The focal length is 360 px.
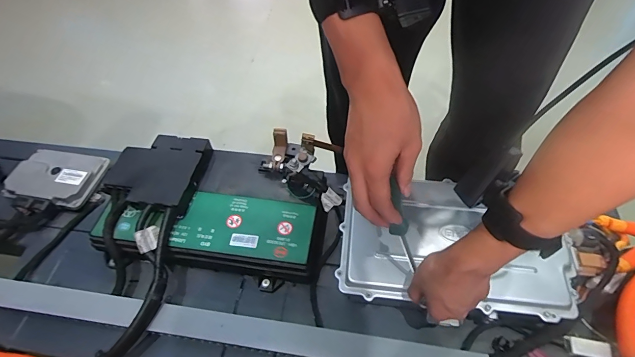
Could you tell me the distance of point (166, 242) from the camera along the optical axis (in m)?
0.545

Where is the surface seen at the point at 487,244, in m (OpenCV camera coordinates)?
(0.163, 0.063, 0.343)

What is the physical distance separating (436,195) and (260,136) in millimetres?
748

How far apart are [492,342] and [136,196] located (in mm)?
581

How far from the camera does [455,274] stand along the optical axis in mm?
385

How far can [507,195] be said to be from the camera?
331 millimetres

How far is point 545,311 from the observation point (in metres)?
0.473

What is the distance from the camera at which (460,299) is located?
0.406m

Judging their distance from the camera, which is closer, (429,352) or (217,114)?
(429,352)

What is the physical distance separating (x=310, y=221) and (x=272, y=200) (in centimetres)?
7.4

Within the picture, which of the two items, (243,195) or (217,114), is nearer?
(243,195)

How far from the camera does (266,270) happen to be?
565mm

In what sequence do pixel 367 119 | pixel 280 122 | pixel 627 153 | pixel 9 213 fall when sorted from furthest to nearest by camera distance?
pixel 280 122, pixel 9 213, pixel 367 119, pixel 627 153

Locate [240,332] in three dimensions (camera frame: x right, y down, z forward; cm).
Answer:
(-10.8, 21.7, 50.5)

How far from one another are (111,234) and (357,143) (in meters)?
0.440

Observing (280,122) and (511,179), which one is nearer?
(511,179)

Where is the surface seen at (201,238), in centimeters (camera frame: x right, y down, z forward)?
(-17.9, 9.3, 55.7)

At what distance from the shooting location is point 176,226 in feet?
1.866

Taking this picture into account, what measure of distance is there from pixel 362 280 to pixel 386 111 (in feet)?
0.862

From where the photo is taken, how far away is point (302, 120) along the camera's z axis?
1.247 meters

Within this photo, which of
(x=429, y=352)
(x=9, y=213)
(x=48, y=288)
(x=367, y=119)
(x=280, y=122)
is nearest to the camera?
(x=367, y=119)

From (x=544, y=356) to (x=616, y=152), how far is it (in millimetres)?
364

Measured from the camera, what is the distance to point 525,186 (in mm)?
311
